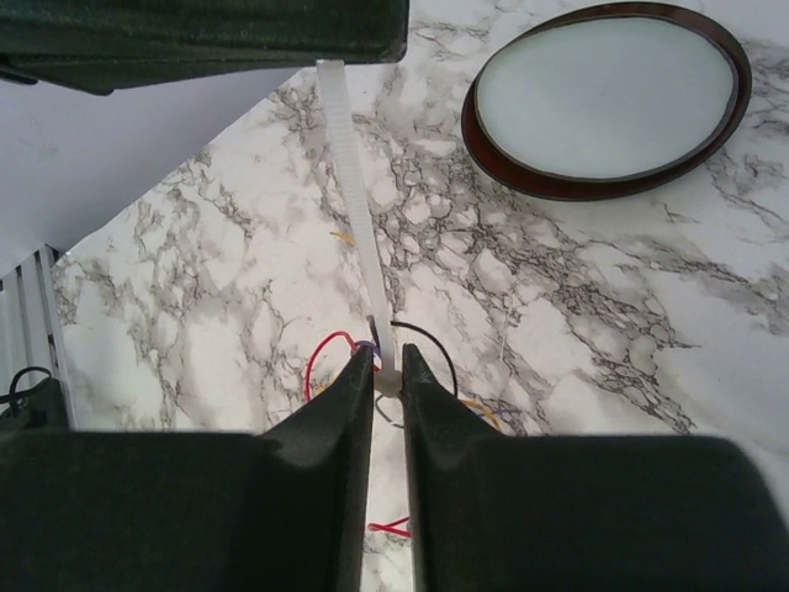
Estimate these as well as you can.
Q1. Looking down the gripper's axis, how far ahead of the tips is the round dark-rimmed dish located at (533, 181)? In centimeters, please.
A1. 21.0 centimeters

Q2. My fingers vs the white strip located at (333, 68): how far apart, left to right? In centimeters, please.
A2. left by 0.5 centimeters

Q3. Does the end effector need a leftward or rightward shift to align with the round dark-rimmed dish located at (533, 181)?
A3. right

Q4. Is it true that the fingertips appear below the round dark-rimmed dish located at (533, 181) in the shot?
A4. yes

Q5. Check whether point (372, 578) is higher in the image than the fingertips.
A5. no

